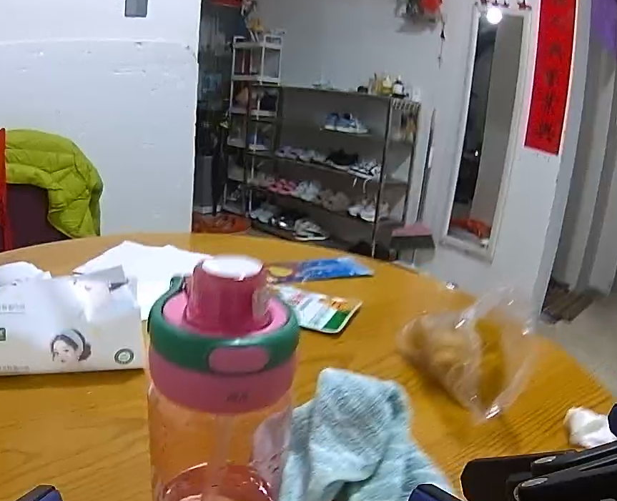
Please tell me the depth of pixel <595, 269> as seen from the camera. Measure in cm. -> 361.1 cm
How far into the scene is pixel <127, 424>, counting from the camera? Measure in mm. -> 386 mm
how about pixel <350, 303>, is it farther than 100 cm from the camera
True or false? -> false
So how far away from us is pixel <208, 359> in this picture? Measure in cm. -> 20.1 cm
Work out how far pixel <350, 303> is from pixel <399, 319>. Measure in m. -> 0.066 m
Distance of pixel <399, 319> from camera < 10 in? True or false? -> false
